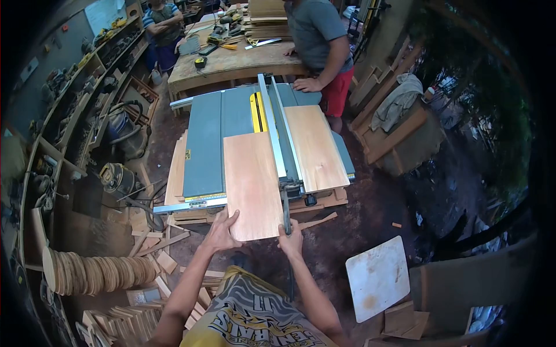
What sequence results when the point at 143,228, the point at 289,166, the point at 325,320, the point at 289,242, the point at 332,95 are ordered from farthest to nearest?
the point at 143,228 > the point at 332,95 > the point at 289,166 > the point at 289,242 > the point at 325,320

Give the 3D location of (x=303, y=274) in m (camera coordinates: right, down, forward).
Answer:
(0.089, 0.248, 0.433)

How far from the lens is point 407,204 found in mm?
1687

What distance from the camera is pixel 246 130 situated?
720mm

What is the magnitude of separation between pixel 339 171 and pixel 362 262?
711 millimetres

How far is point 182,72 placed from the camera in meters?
0.927

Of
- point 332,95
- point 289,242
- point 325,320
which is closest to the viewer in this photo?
point 325,320

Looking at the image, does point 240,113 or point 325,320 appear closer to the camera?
point 325,320

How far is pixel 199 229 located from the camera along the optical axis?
3.387 feet

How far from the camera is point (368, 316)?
78.1cm

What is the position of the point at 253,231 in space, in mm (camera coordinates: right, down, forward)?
(-56, 154, 548)

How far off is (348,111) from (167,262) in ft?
8.021

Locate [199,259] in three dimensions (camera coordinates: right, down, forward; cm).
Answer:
(-19.9, 21.7, 43.7)

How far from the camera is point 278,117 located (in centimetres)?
71.7

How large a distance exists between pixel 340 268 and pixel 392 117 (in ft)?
4.746

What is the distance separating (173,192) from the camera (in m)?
0.796

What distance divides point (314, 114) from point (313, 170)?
0.269 metres

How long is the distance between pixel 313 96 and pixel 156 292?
181.1 centimetres

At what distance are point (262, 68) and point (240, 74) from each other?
0.148 meters

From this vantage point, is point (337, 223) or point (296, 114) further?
point (337, 223)

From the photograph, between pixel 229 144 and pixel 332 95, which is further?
pixel 332 95

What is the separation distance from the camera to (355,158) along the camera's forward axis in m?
1.721

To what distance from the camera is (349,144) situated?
70.93 inches
